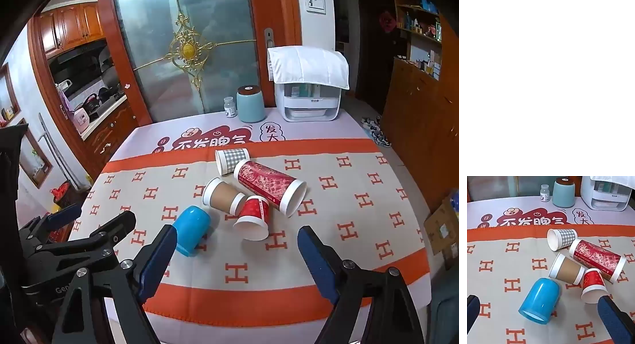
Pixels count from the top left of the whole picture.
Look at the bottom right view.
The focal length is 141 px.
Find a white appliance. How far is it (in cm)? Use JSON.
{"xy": [606, 191], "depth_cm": 59.8}
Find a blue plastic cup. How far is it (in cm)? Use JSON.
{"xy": [539, 301], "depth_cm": 31.4}
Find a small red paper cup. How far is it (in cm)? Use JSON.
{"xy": [594, 286], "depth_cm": 32.5}
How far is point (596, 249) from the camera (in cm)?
39.4
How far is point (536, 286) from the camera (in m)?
0.34
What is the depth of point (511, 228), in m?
0.58
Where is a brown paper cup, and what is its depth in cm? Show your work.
Position in the image: (566, 269)
Edge pixels: (552, 264), (582, 277)
Apparent span = √((582 - 552)² + (277 - 264)²) = 33 px
Actual span ≈ 8.8 cm
Distance from the camera = focal length · actual span / apparent span = 141 · 8.8 / 33 = 37.6 cm
